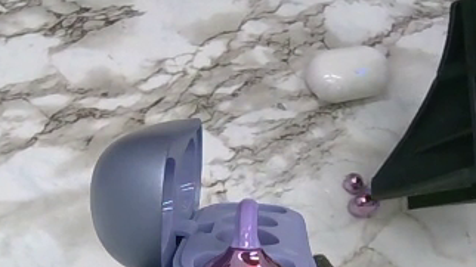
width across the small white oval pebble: 3.8 centimeters
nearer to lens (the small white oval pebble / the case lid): The case lid
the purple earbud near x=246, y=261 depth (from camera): 11.9 centimeters
